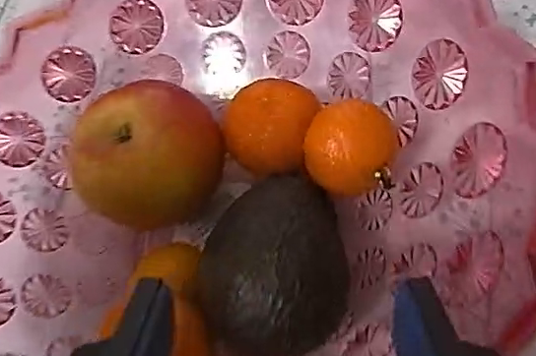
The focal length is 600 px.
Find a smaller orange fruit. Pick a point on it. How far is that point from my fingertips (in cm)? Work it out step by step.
Where the fingertips would meet: at (288, 301), depth ≈ 12.9 cm
Smaller orange fruit: at (349, 148), depth ≈ 22.9 cm
Forward = object depth - fingertip depth = 22.9 - 12.9 = 10.0 cm
Right of the fingertips ≈ 2.4 cm
Down from the fingertips ≈ -3.1 cm
Distance = sqrt(forward^2 + right^2 + down^2) = sqrt(10.0^2 + 2.4^2 + (-3.1)^2) = 10.7 cm
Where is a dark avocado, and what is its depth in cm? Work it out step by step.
Location: (272, 268)
Edges: (198, 267), (348, 267)
Span in the image = 348 - 198 = 150 px
Physical span ≈ 5.3 cm
Depth = focal length * physical span / span in the image = 600 * 5.3 / 150 = 21.2 cm
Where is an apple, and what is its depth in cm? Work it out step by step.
Location: (146, 157)
Edges: (79, 120), (215, 188)
Span in the image = sqrt((215 - 79)^2 + (188 - 120)^2) = 152 px
Physical span ≈ 6.6 cm
Depth = focal length * physical span / span in the image = 600 * 6.6 / 152 = 26.1 cm
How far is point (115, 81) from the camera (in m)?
0.303
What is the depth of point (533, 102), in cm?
19.7
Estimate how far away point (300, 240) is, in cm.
20.9
